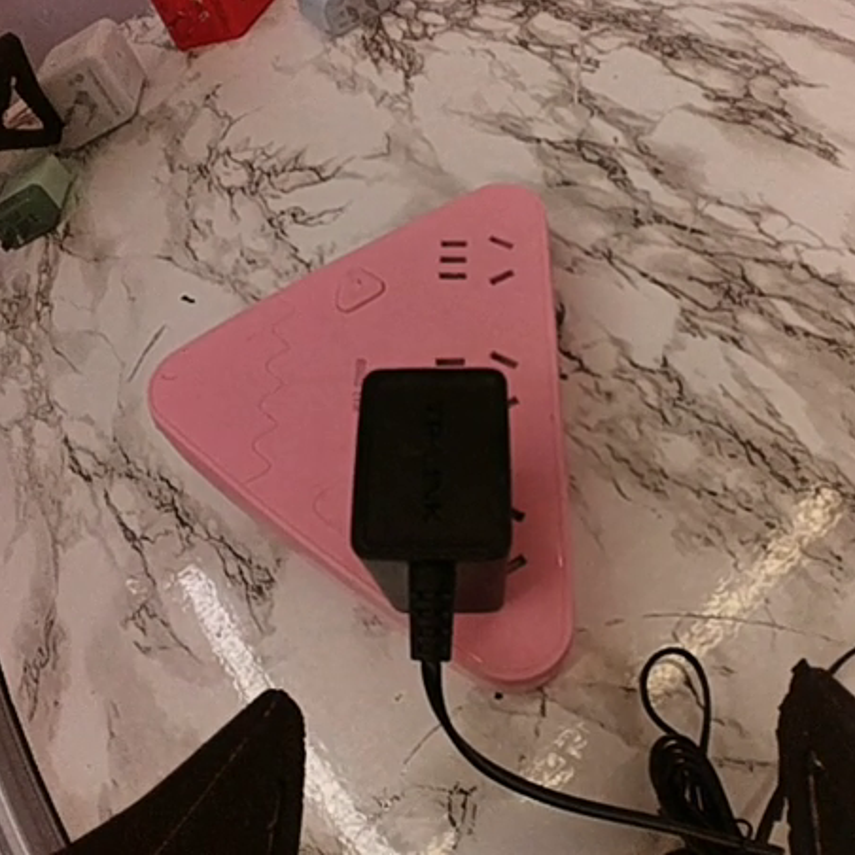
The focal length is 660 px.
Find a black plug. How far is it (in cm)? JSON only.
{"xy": [434, 439], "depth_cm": 10.8}
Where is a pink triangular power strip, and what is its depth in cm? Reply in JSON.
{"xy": [258, 400], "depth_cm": 16.2}
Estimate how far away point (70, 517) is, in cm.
20.5
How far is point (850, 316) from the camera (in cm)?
20.1
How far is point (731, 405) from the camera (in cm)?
19.2
